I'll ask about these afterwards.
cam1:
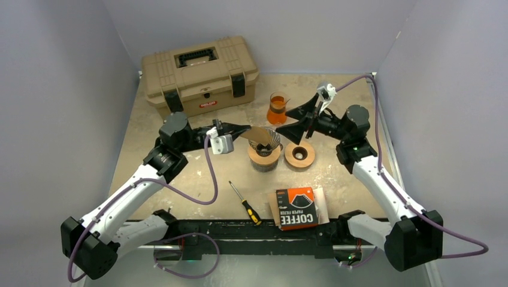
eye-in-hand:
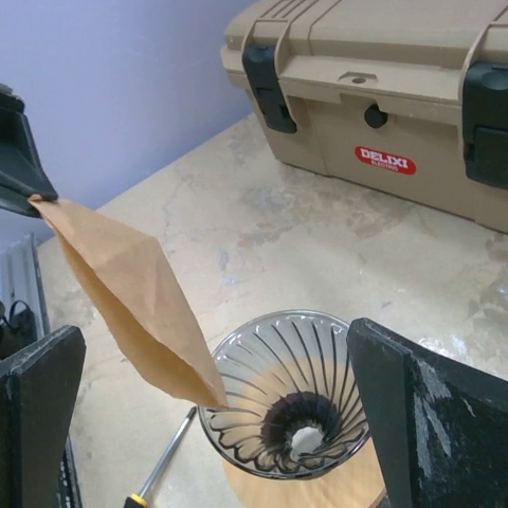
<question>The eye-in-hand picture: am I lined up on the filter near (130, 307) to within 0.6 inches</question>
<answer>No.</answer>
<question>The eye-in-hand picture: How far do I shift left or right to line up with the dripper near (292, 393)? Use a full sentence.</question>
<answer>Seen from the wrist camera, the dripper near (292, 393) is offset from the fingertips by 2.3 inches to the right.</answer>
